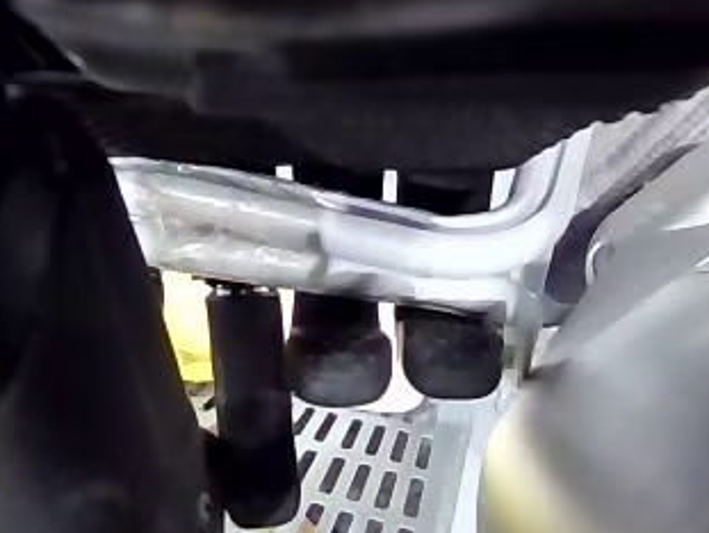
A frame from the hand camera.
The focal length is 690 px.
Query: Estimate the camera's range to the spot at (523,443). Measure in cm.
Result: Looks like 11 cm.
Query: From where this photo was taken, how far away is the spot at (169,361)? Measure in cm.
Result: Around 7 cm.
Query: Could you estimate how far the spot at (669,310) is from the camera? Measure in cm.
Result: That's 13 cm.
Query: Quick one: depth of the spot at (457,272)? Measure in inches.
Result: That's 3 in.
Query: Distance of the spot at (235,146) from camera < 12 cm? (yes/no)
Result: Yes.
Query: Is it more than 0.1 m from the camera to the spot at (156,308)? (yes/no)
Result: No.
